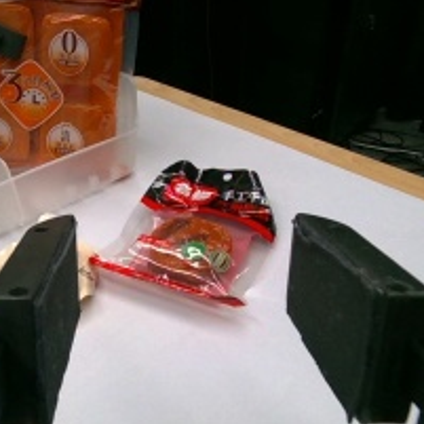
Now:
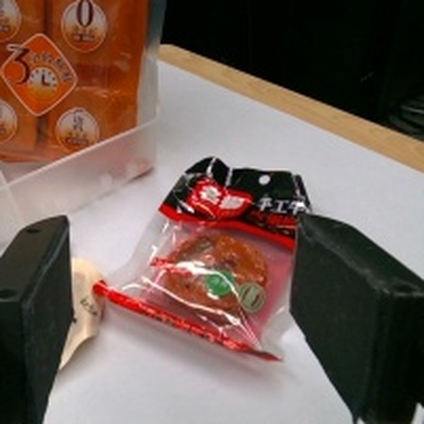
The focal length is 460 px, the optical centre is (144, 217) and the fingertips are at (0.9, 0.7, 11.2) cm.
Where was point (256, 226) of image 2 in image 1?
[222, 211]
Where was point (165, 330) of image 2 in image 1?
[149, 288]
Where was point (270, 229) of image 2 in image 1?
[234, 213]
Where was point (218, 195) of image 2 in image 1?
[189, 189]
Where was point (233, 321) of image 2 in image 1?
[206, 281]
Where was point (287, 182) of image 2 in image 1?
[246, 177]
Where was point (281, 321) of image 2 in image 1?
[245, 281]
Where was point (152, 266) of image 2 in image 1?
[137, 242]
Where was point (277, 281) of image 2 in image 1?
[241, 251]
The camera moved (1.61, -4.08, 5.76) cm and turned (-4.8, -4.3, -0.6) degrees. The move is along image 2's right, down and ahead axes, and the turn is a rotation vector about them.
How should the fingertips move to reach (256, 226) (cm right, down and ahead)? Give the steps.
In image 1: (222, 211)
Lens distortion: small
Corrected for the turn = (222, 211) rotated by (4.8, 4.3, 0.6) degrees = (259, 173)
Parallax in y = 173 - 226 = -53 px
Pixels from centre = 173 - 217 = -44 px
Depth = (focal length * move down - pixels from centre * move ahead) / parallax = (460 * (-4.08) - (-44) * 5.76) / (-53) = (-1876.8 - (-253.44)) / (-53) = -1623.36 / (-53) = 30.6 cm
Right of the camera = (x - centre x) * depth / focal length = (256 - 144) * 30.6 / 460 = 7.5 cm
Down from the camera = (y - centre y) * depth / focal length = (226 - 217) * 30.6 / 460 = 0.6 cm
Offset = (right, down, depth) - fingertips = (7.5, 0.6, 30.6) - (0.9, 0.7, 11.2) = (6.6, -0.1, 19.4) cm
Would the fingertips close on that exact spot? no
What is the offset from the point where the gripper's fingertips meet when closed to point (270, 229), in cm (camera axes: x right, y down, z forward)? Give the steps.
In image 1: (234, 213)
Lens distortion: small
Corrected for the turn = (234, 213) rotated by (4.8, 4.3, 0.6) degrees = (271, 175)
Parallax in y = 175 - 229 = -54 px
Pixels from centre = 175 - 217 = -42 px
Depth = (focal length * move down - pixels from centre * move ahead) / parallax = (460 * (-4.08) - (-42) * 5.76) / (-54) = (-1876.8 - (-241.92)) / (-54) = -1634.88 / (-54) = 30.3 cm
Right of the camera = (x - centre x) * depth / focal length = (270 - 144) * 30.3 / 460 = 8.3 cm
Down from the camera = (y - centre y) * depth / focal length = (229 - 217) * 30.3 / 460 = 0.8 cm
Offset = (right, down, depth) - fingertips = (8.3, 0.8, 30.3) - (0.9, 0.7, 11.2) = (7.4, 0.1, 19.1) cm
Would the fingertips close on that exact spot? no
